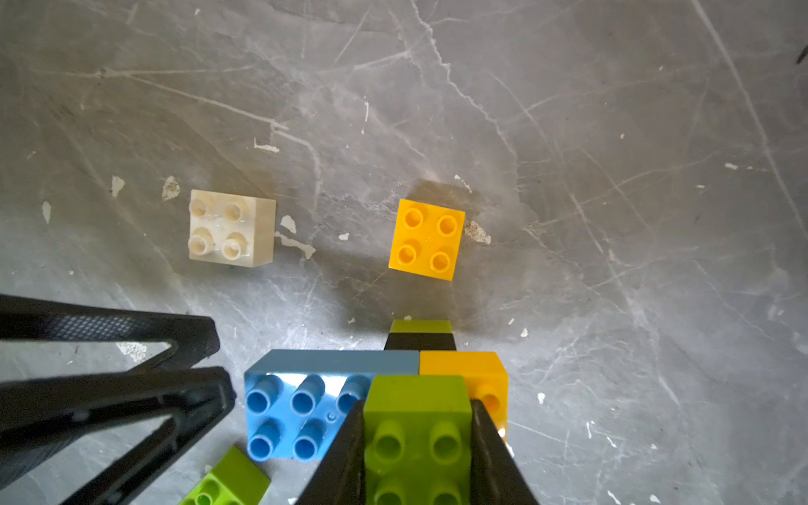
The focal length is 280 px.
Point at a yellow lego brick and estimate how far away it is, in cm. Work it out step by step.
Pixel: (427, 234)
Edges: (394, 233), (458, 246)
Size in the image = sqrt((458 - 394)^2 + (246 - 233)^2) = 65 px
Actual size: about 3.1 cm
Distance = focal length * actual size / size in the image = 280 * 3.1 / 65 = 13.4 cm
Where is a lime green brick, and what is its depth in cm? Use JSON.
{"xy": [234, 485], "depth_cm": 15.5}
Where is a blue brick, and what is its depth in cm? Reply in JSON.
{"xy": [304, 388], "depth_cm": 10.0}
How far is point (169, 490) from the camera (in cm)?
17.3
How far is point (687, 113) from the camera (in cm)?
14.4
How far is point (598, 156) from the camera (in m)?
0.147
